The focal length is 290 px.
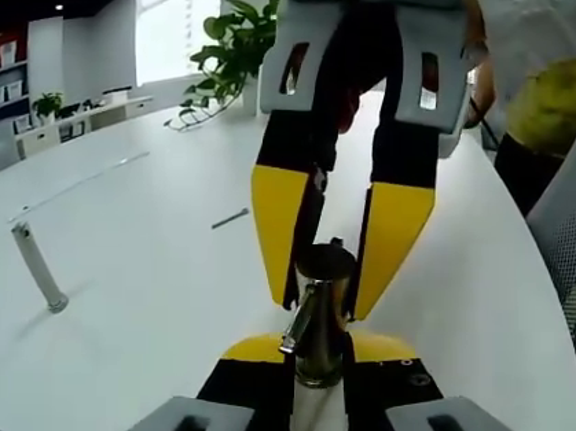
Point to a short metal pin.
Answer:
(320, 325)

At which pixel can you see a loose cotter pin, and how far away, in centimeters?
(228, 218), 25.4 centimeters

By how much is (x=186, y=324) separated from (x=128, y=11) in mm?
4773

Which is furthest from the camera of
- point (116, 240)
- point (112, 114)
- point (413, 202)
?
point (112, 114)

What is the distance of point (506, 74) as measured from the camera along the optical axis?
13.7 cm

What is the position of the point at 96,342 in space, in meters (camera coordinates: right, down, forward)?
(-0.111, 0.073, 0.129)

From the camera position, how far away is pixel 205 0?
8.151ft

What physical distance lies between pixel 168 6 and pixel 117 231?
3870mm

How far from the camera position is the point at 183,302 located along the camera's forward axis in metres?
0.162

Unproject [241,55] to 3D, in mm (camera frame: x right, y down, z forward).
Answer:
(-131, -420, 678)

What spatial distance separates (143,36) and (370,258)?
4.376 meters

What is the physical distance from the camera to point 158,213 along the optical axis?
0.269 metres

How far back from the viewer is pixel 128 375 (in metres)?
0.113

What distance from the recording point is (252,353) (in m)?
0.088

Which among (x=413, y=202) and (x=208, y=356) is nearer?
(x=413, y=202)

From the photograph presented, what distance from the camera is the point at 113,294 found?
166 mm

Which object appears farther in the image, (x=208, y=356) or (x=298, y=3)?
(x=208, y=356)

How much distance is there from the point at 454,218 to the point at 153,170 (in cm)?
38.7

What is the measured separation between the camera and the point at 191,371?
120 millimetres
